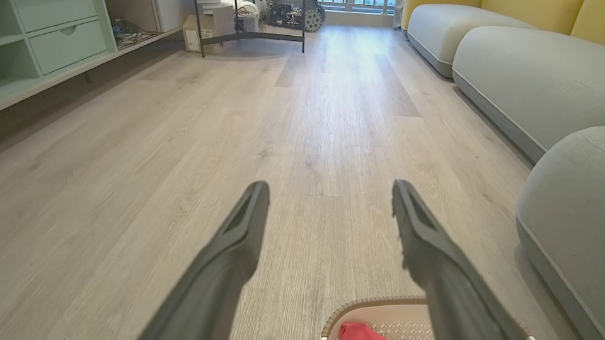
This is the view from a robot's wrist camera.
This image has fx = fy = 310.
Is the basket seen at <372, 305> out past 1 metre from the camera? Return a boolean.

False

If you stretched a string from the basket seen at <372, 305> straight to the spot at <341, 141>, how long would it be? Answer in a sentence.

A straight line from the basket seen at <372, 305> to the spot at <341, 141> would be 0.778 metres long.

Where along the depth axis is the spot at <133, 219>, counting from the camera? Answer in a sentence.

The distance from the camera to the spot at <133, 219> is 0.849 metres.

